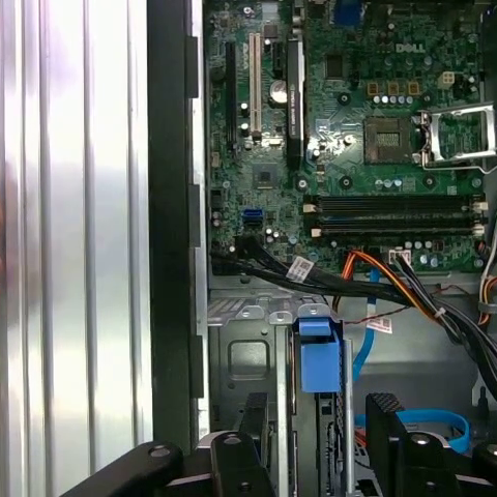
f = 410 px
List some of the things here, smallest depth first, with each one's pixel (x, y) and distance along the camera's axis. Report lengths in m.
blue plastic latch: [320, 358]; 0.223 m
green motherboard: [315, 137]; 0.368 m

